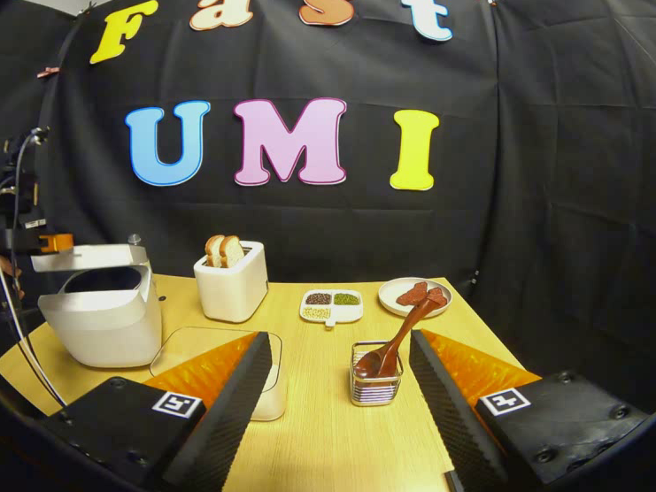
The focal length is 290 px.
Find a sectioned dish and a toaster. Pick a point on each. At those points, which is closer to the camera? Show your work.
Sectioned dish: at (332, 306), depth ≈ 67.5 cm
Toaster: at (232, 282), depth ≈ 57.1 cm
Comparison: 57.1 < 67.5
Closer: toaster
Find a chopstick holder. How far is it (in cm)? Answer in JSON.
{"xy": [376, 381], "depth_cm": 34.0}
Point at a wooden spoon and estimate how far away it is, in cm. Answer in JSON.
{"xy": [396, 340], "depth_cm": 38.9}
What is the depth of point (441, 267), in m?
1.013
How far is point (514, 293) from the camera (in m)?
0.873
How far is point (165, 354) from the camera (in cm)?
38.5
